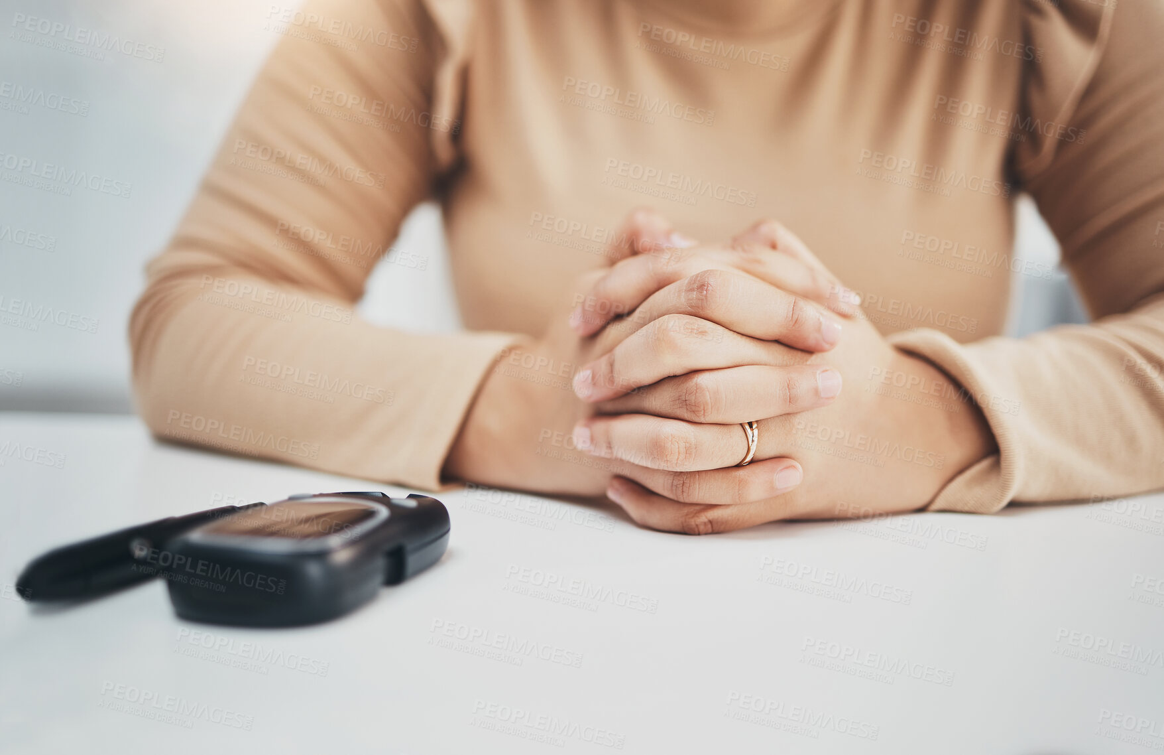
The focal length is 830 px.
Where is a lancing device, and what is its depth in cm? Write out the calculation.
Pixel: (107, 559)
Endpoints: (18, 592), (266, 503)
Span in pixels = sqrt((266 - 18)^2 + (592 - 503)^2) = 263 px
Physical span: about 7.5 cm
Depth = focal length * physical span / span in pixels = 830 * 7.5 / 263 = 23.7 cm
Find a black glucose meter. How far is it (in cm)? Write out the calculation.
Pixel: (300, 557)
Endpoints: (168, 582), (447, 529)
Span in pixels = sqrt((447 - 168)^2 + (582 - 529)^2) = 284 px
Physical span: about 7.7 cm
Depth = focal length * physical span / span in pixels = 830 * 7.7 / 284 = 22.5 cm
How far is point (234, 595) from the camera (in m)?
0.219
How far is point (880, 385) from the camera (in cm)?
34.6
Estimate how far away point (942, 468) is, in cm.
34.3
